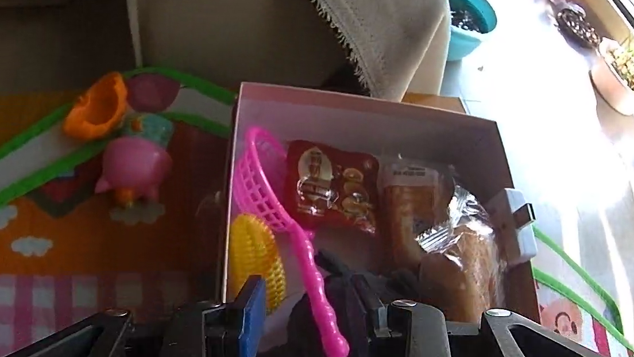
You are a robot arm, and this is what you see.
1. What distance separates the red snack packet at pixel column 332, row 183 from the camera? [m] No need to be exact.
Looks like 0.31 metres.
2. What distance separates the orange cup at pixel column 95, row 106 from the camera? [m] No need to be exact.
Looks like 0.30 metres.
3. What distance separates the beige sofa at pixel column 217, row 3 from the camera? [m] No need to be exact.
Looks like 0.29 metres.
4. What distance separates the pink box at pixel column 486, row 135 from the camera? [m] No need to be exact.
Looks like 0.31 metres.
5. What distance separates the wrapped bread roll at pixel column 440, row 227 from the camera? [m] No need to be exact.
Looks like 0.23 metres.
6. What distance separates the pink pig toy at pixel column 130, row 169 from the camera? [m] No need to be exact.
Looks like 0.27 metres.
